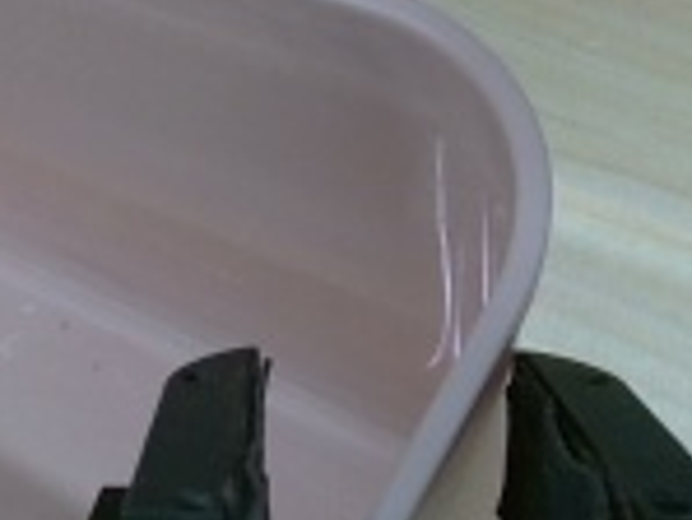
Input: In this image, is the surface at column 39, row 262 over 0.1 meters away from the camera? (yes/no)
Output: Yes
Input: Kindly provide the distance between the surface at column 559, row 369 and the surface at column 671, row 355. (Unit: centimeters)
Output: 13 centimeters
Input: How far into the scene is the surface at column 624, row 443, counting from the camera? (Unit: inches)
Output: 3 inches
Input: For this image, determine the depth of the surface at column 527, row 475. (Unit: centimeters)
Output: 9 centimeters
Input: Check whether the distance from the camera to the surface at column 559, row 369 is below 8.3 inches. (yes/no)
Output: Yes
